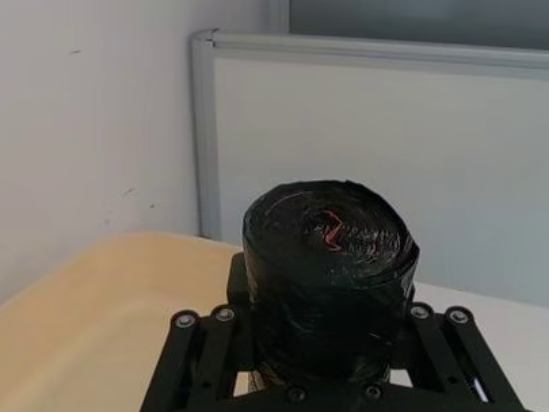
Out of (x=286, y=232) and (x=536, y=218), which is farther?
(x=536, y=218)

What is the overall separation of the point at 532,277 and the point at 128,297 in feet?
1.680

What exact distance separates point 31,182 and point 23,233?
0.048 meters

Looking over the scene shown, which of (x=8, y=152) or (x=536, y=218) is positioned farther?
(x=536, y=218)

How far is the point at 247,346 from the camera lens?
15.0 centimetres

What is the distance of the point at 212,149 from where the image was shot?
30.27 inches

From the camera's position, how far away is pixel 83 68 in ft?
1.790

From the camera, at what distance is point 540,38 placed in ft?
2.554

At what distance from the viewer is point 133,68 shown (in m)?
0.621

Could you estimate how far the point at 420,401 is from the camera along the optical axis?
0.109m

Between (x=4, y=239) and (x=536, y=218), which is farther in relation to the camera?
(x=536, y=218)

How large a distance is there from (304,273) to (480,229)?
2.016 feet

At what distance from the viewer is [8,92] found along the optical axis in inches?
18.42

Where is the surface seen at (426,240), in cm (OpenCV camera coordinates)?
(20.8, 4.7, 71.8)

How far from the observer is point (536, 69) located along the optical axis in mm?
582

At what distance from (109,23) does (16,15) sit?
0.392ft

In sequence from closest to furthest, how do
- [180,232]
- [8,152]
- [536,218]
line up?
[8,152], [536,218], [180,232]

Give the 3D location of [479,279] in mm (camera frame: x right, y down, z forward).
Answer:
(282, 102, 715)

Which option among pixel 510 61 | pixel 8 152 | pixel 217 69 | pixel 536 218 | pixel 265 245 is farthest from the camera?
pixel 217 69

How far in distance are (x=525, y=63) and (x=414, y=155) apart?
6.58 inches

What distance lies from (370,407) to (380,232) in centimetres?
4.8

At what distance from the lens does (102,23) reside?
1.840 ft

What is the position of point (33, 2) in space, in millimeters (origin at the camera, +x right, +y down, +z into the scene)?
(-205, -174, 477)
